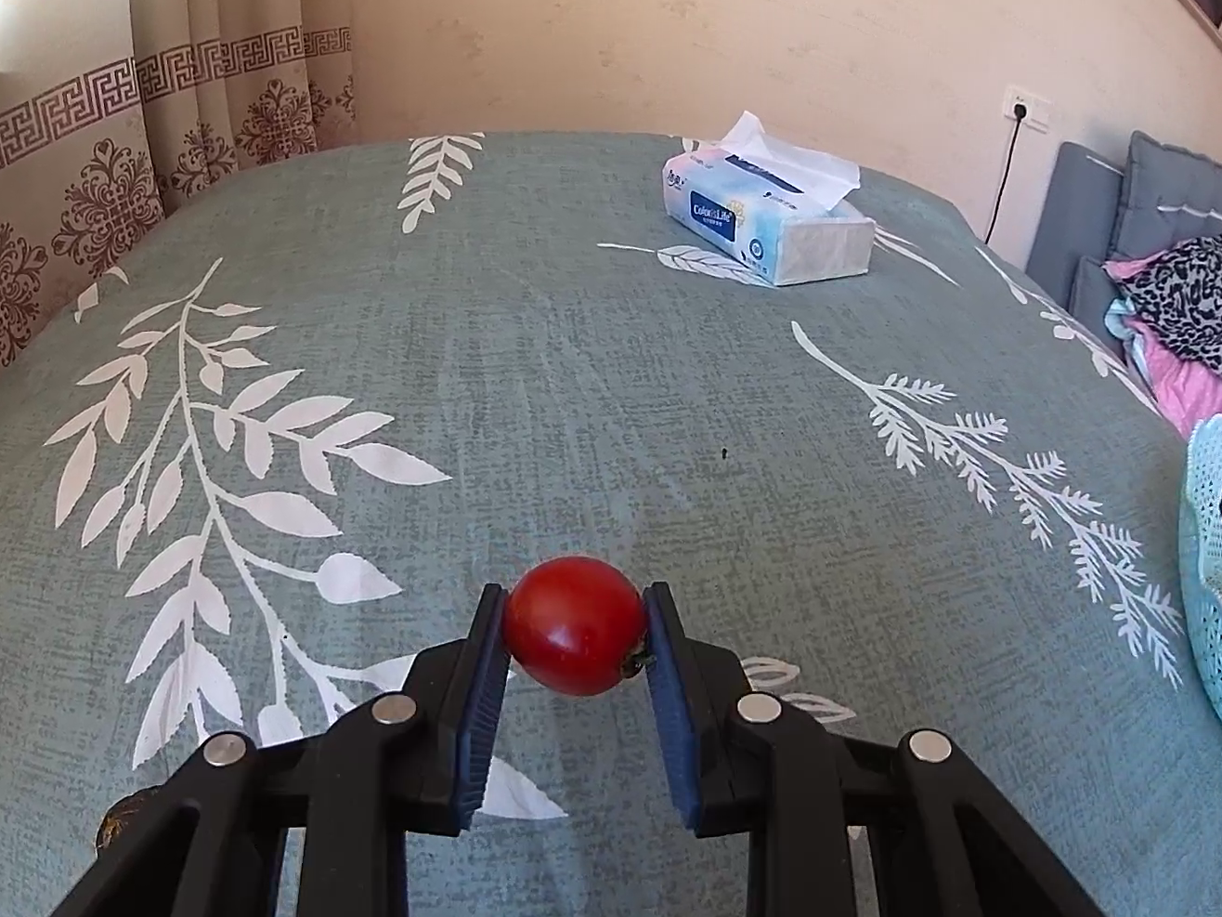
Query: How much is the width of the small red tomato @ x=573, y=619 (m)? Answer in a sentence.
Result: A grasp on the small red tomato @ x=573, y=619 requires a jaw opening of about 0.027 metres.
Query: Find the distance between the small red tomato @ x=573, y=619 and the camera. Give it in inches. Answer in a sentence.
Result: Seen from the camera, the small red tomato @ x=573, y=619 lies at a depth of 4.1 inches.
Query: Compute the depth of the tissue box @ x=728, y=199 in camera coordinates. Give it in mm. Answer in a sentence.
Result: Looking through the camera, the tissue box @ x=728, y=199 is about 314 millimetres away.
